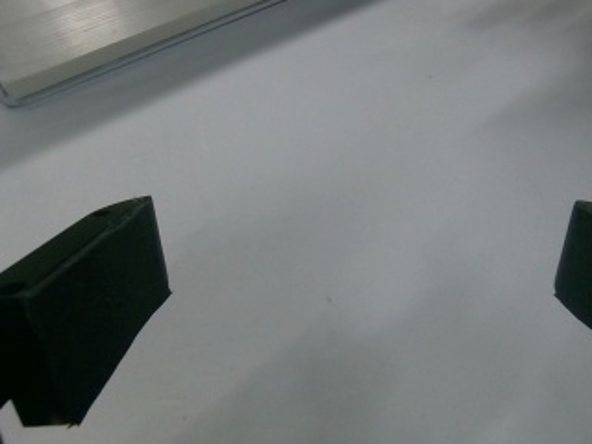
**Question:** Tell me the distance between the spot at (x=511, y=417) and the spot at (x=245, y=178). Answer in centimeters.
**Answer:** 14.0 centimeters

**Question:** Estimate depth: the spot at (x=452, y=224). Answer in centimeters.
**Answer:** 16.3 centimeters

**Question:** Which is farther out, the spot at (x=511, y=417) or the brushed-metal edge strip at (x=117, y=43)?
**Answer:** the brushed-metal edge strip at (x=117, y=43)

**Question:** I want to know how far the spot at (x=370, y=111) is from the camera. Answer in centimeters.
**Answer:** 21.1 centimeters

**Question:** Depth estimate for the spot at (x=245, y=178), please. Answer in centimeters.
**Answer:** 18.9 centimeters

